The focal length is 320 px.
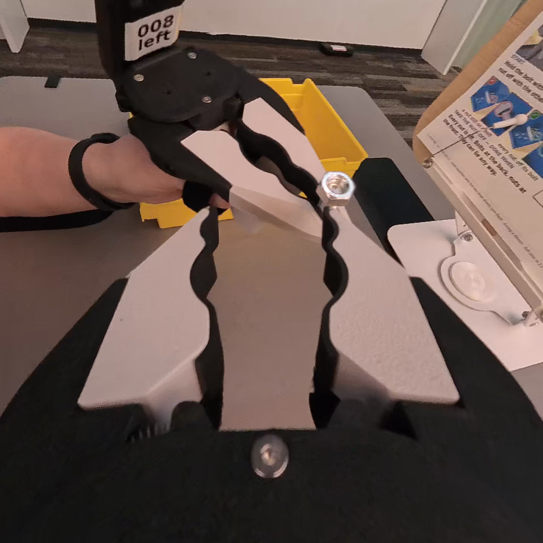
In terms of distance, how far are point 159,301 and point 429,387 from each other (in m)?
0.07

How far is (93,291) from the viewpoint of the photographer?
36.2cm

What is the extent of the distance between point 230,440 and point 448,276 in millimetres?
460

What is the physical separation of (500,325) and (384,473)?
1.504ft

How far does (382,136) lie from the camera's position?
62.6cm

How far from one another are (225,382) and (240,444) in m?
0.29

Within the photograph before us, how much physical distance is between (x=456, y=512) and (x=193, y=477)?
0.04m

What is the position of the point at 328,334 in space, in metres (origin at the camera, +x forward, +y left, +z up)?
(0.077, -0.014, -0.014)

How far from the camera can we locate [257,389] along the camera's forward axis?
0.33m

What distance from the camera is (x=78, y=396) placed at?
0.07 meters

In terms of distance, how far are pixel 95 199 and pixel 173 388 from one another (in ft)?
0.89

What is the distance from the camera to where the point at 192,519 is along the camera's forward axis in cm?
4.8

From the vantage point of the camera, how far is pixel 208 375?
77 millimetres

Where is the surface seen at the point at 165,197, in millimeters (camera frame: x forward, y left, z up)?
(260, 88, 63)

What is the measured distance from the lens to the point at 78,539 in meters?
0.05

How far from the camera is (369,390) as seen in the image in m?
0.07

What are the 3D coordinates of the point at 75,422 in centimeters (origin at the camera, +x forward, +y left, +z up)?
(6.3, 3.6, -2.7)

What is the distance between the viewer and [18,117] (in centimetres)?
49.6
